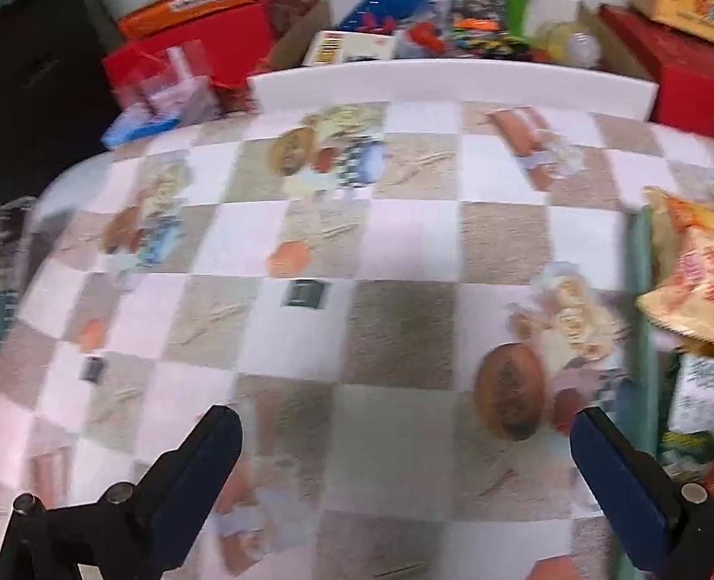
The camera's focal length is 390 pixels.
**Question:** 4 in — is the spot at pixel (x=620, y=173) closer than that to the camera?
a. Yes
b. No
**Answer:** b

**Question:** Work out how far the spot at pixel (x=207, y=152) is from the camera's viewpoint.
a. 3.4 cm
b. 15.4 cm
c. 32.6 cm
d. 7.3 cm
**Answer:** c

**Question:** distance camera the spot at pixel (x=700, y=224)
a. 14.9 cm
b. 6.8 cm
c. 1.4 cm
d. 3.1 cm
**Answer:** a

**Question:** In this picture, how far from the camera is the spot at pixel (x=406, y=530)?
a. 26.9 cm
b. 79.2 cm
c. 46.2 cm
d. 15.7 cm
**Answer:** d

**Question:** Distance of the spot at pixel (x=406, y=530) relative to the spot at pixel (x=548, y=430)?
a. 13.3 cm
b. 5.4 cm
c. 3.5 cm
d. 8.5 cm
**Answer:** d

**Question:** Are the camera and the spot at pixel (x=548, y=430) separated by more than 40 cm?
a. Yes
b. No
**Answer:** b

